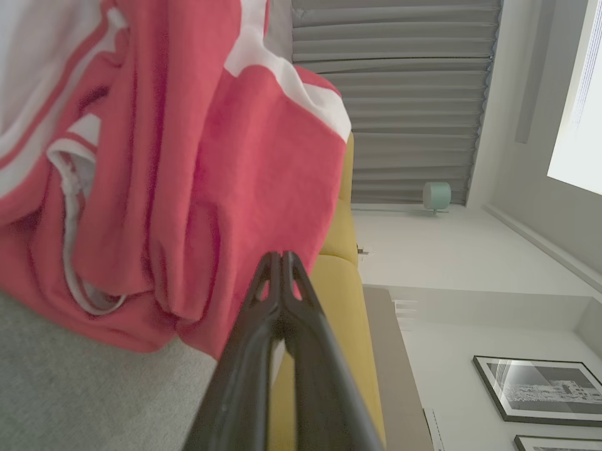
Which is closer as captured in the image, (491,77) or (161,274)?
(161,274)

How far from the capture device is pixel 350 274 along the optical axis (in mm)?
1647

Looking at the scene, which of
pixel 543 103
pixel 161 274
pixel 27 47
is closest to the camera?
pixel 27 47

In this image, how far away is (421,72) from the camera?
10.977 feet

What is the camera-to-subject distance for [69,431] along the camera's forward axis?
13.1 cm

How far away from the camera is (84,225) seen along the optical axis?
0.10 metres

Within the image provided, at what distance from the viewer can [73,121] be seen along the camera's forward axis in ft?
0.31

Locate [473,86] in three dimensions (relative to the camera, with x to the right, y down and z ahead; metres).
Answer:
(1.810, -1.465, 3.365)

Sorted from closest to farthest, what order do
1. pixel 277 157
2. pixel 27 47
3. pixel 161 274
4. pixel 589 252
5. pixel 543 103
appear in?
pixel 27 47, pixel 161 274, pixel 277 157, pixel 589 252, pixel 543 103

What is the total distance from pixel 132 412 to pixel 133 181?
15.7 cm

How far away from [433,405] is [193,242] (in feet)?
5.89

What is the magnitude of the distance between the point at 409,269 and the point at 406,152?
184.4cm

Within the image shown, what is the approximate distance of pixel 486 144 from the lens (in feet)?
11.50

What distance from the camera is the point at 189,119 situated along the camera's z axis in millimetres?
98

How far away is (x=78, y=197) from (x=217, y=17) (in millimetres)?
78

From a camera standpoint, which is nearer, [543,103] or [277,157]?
[277,157]

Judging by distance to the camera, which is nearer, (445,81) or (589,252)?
(589,252)

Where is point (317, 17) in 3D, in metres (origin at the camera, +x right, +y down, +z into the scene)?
(0.168, -2.142, 3.220)

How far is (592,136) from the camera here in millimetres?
2353

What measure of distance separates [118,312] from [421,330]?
86.94 inches

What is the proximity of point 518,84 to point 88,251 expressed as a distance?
4.18 meters

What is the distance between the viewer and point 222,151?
0.378 feet

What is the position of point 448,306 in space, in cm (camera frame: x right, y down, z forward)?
(97.2, 54.0, 206.4)
